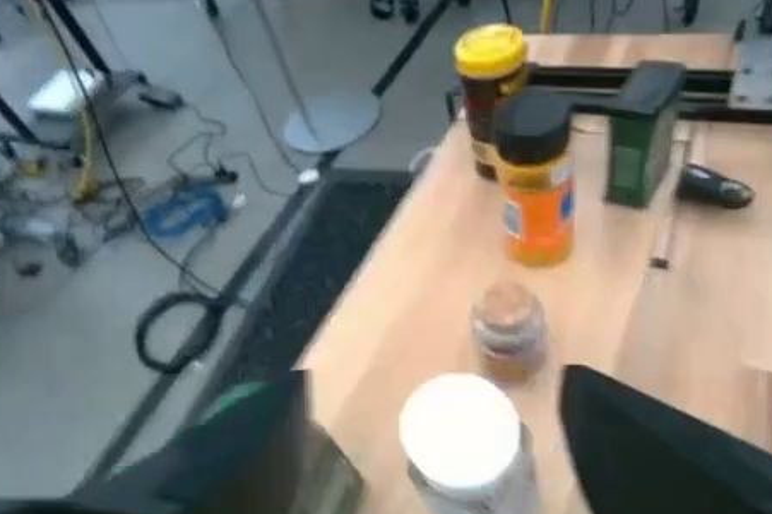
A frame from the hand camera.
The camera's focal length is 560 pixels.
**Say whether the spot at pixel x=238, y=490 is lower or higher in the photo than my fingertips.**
In the photo, the spot at pixel x=238, y=490 appears lower than the fingertips.

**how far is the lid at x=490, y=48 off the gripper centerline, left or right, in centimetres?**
It's 5.8 cm right.

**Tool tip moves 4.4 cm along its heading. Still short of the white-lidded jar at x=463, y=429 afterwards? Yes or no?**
yes

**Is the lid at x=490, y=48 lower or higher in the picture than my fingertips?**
The lid at x=490, y=48 is higher in the picture.

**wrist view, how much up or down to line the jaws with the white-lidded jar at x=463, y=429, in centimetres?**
A correction of 6.6 cm down.

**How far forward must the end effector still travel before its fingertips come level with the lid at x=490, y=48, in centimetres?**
Looks like 32.3 cm.

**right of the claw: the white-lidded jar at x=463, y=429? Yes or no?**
yes

